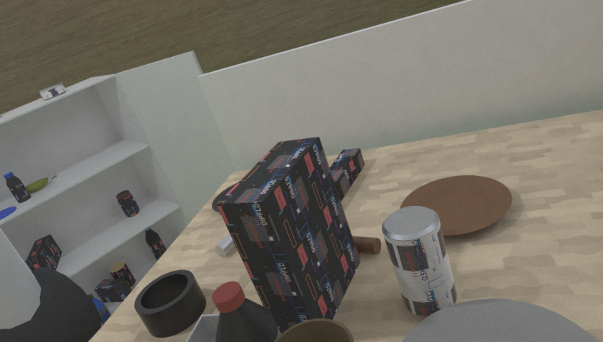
Question: Length of the straight line joining the can @ (419, 259) and the plate @ (463, 201) (centimeters)?
Answer: Roughly 26.0 centimetres.

Question: Quick one: depth of the plate @ (463, 201) (centimeters)?
Answer: Roughly 72.6 centimetres.

Question: Can you tell how far the box @ (292, 233) is from the camera (centimeters)?
Answer: Roughly 52.5 centimetres.

Question: What distance separates pixel (143, 339) from the camera (centimeters)?
Answer: Roughly 68.4 centimetres.

